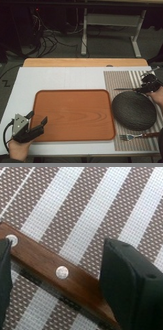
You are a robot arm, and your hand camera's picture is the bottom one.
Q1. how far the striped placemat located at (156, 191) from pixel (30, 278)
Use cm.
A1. roughly 8.5 centimeters

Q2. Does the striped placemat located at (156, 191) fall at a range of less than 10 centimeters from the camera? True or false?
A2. false

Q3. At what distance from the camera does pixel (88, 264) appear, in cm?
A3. roughly 12.3 centimeters

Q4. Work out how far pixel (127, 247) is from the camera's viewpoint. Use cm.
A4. roughly 9.2 centimeters

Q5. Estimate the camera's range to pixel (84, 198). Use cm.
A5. roughly 13.0 centimeters

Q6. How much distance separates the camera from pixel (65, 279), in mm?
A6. roughly 110 millimeters

